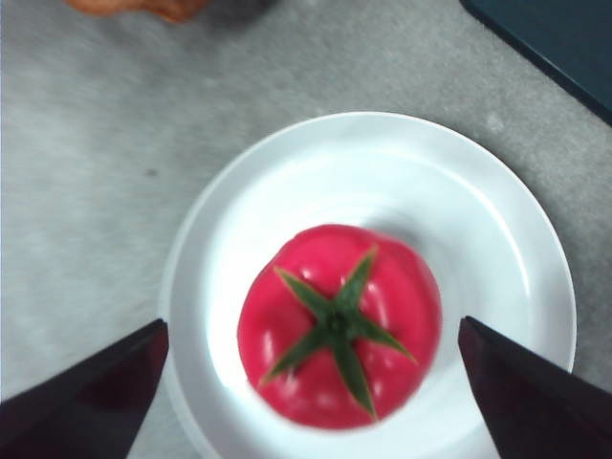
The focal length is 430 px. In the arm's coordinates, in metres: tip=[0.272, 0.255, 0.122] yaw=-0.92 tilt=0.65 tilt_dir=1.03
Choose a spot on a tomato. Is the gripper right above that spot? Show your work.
Tomato: at (341, 325)
Going straight down, the gripper lands at: (335, 331)
Error right in the picture ≈ 0.003 m
Error up in the picture ≈ 0.002 m
Picture right, in the arm's axes = (cos(yaw), sin(yaw)) = (cos(-0.92), sin(-0.92)) = (0.606, -0.796)
Picture up, in the arm's axes = (-sin(yaw), cos(yaw)) = (0.796, 0.606)
Move = error right × picture right + error up × picture up = 0.003 × (0.606, -0.796) + 0.002 × (0.796, 0.606) = (0.003, -0.001) m
Goal = tip + move = (0.272, 0.255) + (0.003, -0.001) = (0.275, 0.254) m
Distance to move = √(0.003² + (-0.001)²) = 0.003 m
Lined up (within 0.02 m)? 0.003 < 0.02, so yes
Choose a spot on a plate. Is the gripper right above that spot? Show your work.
Plate: at (229, 249)
Going straight down, the gripper lands at: (335, 331)
Error right in the picture ≈ -0.071 m
Error up in the picture ≈ 0.041 m
Picture right, in the arm's axes = (cos(yaw), sin(yaw)) = (cos(-0.92), sin(-0.92)) = (0.606, -0.796)
Picture up, in the arm's axes = (-sin(yaw), cos(yaw)) = (0.796, 0.606)
Move = error right × picture right + error up × picture up = -0.071 × (0.606, -0.796) + 0.041 × (0.796, 0.606) = (-0.010, 0.081) m
Goal = tip + move = (0.272, 0.255) + (-0.010, 0.081) = (0.262, 0.336) m
Distance to move = √((-0.010)² + 0.081²) = 0.082 m
Lined up (within 0.02 m)? 0.082 ≥ 0.02, so no
